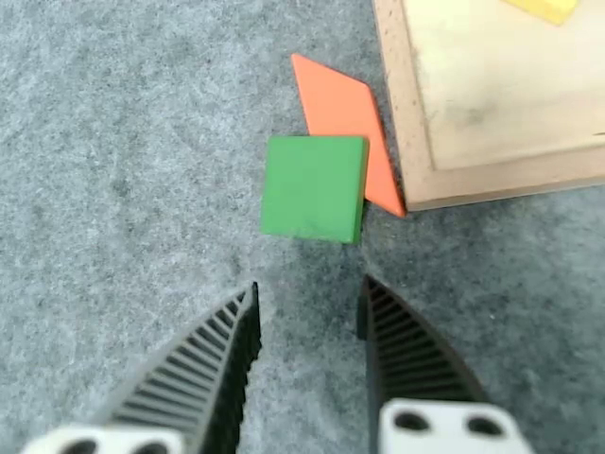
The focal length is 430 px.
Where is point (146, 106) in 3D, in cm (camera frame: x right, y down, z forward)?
(-6.4, -5.2, 17.9)

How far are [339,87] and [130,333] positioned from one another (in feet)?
0.388

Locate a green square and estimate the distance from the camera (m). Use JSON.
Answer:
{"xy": [314, 187], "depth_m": 0.143}

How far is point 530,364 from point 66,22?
23.4 centimetres

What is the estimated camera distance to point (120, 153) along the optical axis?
17.7 centimetres

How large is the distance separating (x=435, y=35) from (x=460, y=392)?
0.400 ft

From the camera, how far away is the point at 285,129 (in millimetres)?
162

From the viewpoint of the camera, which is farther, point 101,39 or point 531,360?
point 101,39

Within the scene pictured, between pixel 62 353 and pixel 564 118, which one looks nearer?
pixel 564 118

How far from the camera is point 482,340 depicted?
0.131 meters

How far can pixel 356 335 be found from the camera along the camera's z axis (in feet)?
0.417

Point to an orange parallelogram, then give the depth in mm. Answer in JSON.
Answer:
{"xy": [345, 128], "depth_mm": 151}

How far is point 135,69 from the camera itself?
18.5 centimetres

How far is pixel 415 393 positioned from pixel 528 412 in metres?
0.061

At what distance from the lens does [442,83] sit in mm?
148

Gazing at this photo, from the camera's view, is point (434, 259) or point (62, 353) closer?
point (434, 259)

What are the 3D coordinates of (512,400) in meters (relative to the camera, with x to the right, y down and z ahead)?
(0.063, 0.050, 0.126)

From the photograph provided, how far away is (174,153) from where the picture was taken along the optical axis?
0.561ft

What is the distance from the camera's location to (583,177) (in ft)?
0.428
